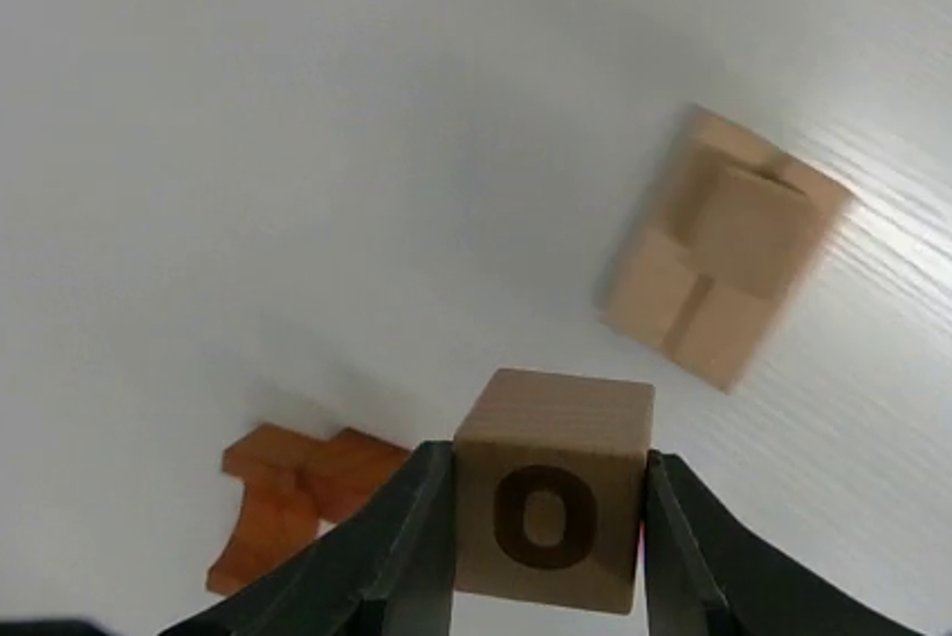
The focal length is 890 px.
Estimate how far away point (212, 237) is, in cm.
32.4
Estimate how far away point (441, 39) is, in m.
0.290
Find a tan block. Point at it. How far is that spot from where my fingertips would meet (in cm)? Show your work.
Where the fingertips would meet: pixel (545, 463), depth ~ 14.9 cm
Tan block: pixel (553, 446), depth ~ 13.3 cm
Ahead = object depth - fingertip depth = 13.3 - 14.9 = -1.6 cm
Right of the fingertips ~ 0.1 cm
Down from the fingertips ~ -0.5 cm
Straight-line distance = sqrt(ahead**2 + right**2 + down**2) = sqrt((-1.6)**2 + 0.1**2 + (-0.5)**2) = 1.7 cm
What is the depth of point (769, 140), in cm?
27.7
